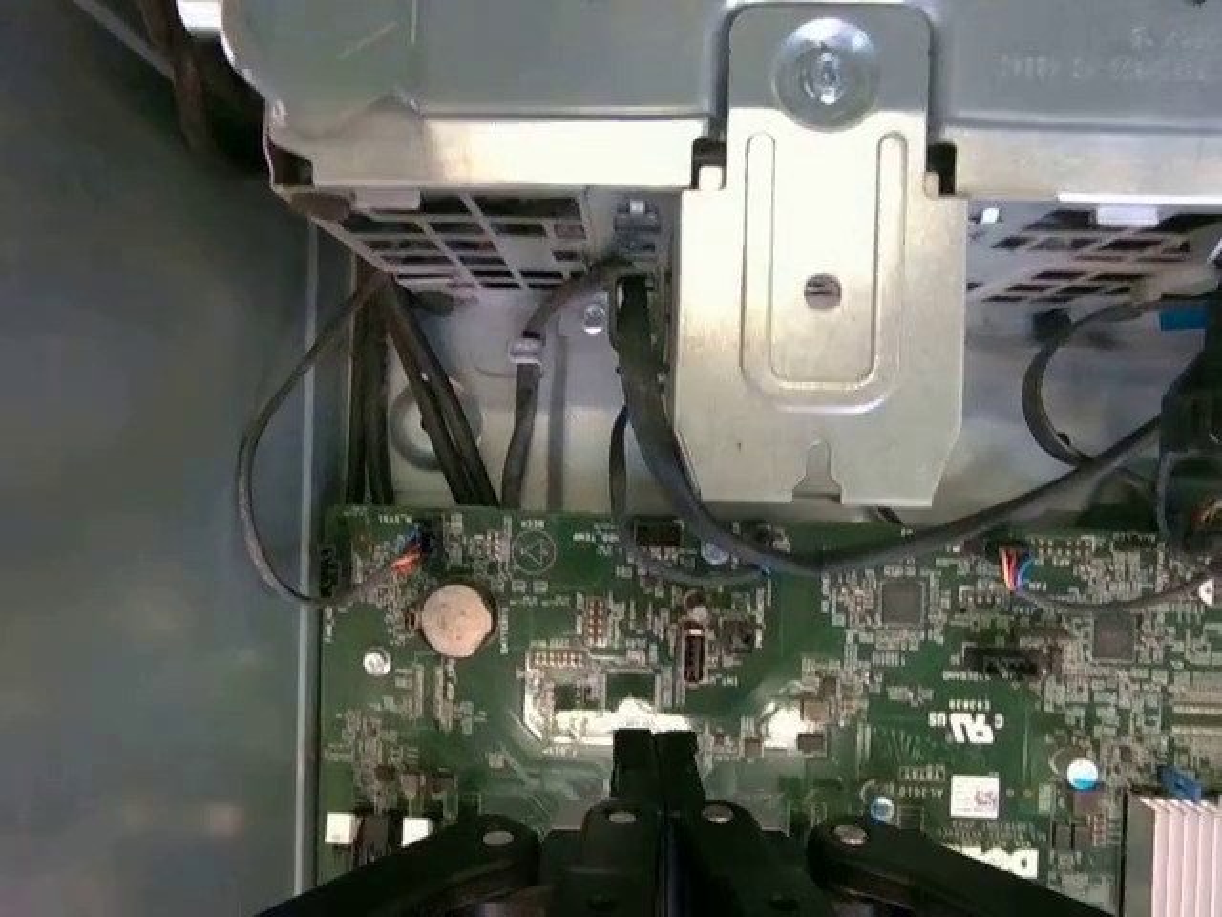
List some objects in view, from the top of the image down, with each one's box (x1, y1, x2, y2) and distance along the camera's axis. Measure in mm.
black cable: [136, 0, 267, 176]; 139 mm
silver metal bracket: [672, 4, 966, 506]; 127 mm
black cable: [502, 260, 624, 508]; 226 mm
black cable: [617, 279, 1159, 577]; 139 mm
black cable: [388, 287, 498, 506]; 216 mm
black cable: [378, 290, 479, 504]; 221 mm
black cable: [1022, 300, 1184, 502]; 194 mm
black cable: [359, 309, 395, 506]; 227 mm
black cable: [344, 309, 374, 504]; 226 mm
black cable: [609, 409, 762, 588]; 209 mm
black cable: [1155, 451, 1211, 573]; 198 mm
green circuit board: [319, 508, 1222, 913]; 213 mm
black cable: [1014, 575, 1212, 615]; 204 mm

